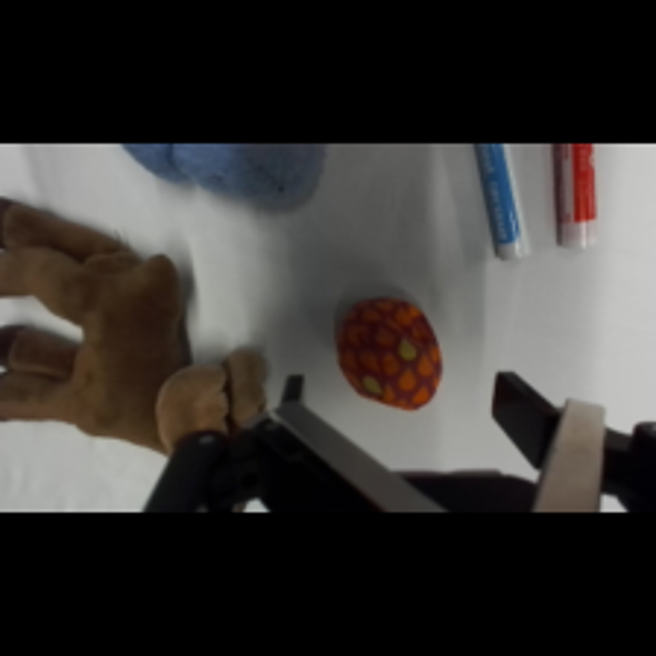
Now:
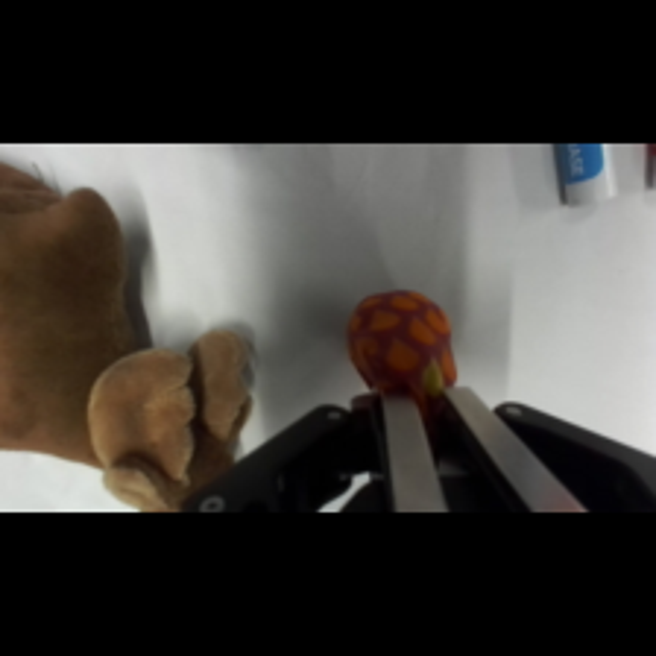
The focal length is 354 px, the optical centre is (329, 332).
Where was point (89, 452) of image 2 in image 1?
[155, 438]
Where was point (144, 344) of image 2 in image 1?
[188, 358]
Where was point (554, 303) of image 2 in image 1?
[495, 328]
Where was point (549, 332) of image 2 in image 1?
[491, 349]
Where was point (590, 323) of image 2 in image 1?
[522, 343]
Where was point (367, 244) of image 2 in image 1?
[354, 285]
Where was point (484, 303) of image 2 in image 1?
[442, 328]
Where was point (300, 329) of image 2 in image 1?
[304, 347]
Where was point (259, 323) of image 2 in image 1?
[273, 343]
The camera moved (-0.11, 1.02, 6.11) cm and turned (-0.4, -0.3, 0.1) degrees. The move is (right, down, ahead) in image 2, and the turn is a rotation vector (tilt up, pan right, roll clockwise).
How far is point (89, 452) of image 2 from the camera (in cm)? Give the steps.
In image 1: (155, 438)
Lens distortion: small
Corrected for the turn = (155, 438) rotated by (0.4, 0.3, -0.1) degrees = (158, 435)
Disparity in x = 158 - 89 = 69 px
Pixels from centre = 158 - 329 = -171 px
Depth = (focal length × move right - pixels from centre × move ahead) / disparity = (354 × (-0.11) - (-171) × 6.11) / 69 = (-38.94 - (-1044.81)) / 69 = 1005.87 / 69 = 14.6 cm
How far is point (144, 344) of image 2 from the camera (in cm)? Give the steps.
In image 1: (188, 358)
Lens distortion: small
Corrected for the turn = (188, 358) rotated by (0.4, 0.3, -0.1) degrees = (190, 356)
Disparity in x = 190 - 144 = 46 px
Pixels from centre = 190 - 329 = -139 px
Depth = (focal length × move right - pixels from centre × move ahead) / disparity = (354 × (-0.11) - (-139) × 6.11) / 46 = (-38.94 - (-849.29)) / 46 = 810.35 / 46 = 17.6 cm
